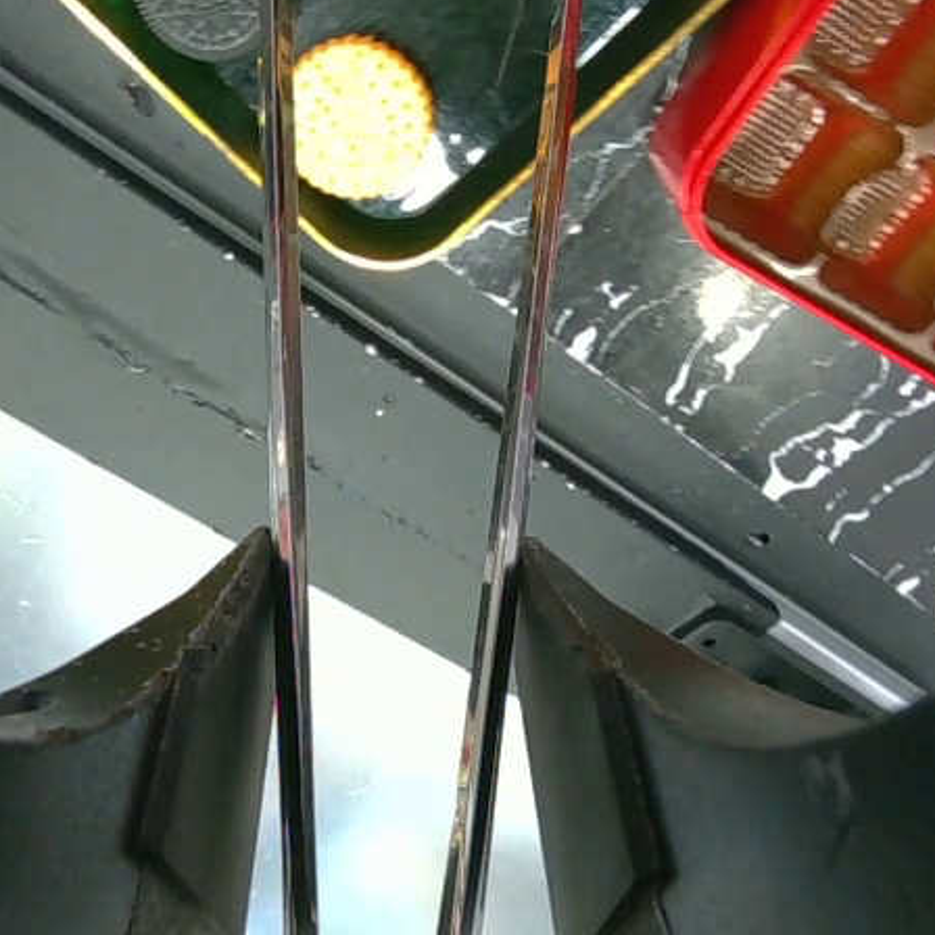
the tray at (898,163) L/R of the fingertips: right
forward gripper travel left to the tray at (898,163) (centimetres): 14.5
